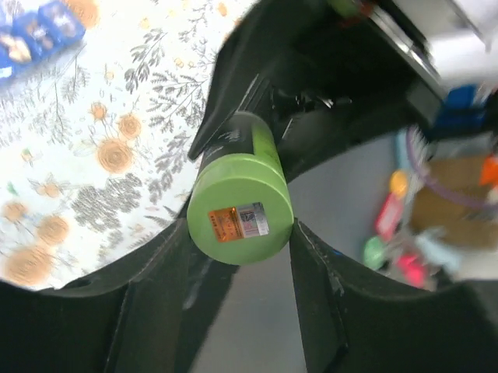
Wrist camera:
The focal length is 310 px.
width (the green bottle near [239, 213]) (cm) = 4.3
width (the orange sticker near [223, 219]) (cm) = 1.2
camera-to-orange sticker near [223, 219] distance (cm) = 13.8
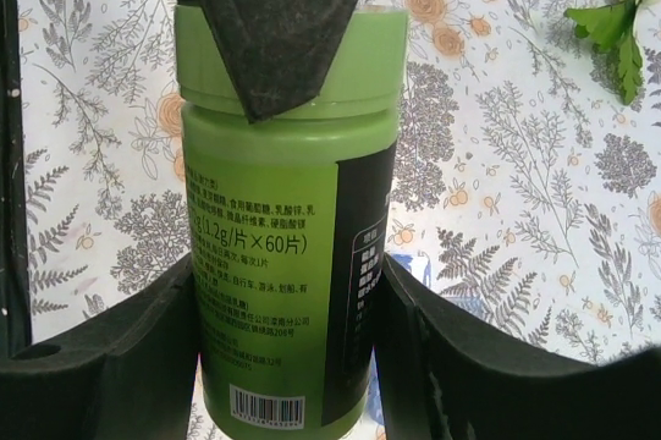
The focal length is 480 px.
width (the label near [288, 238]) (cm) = 4.2
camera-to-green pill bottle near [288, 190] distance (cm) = 9.4
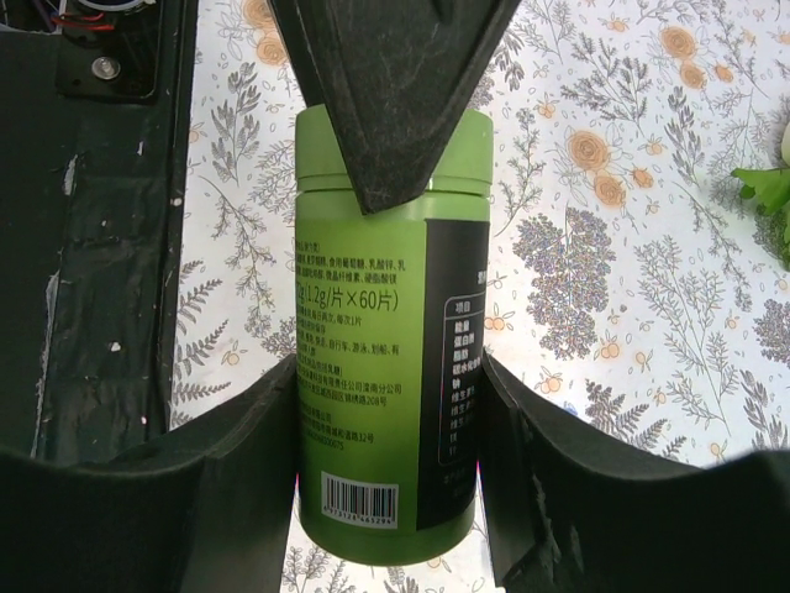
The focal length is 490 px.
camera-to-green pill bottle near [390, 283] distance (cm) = 10.4
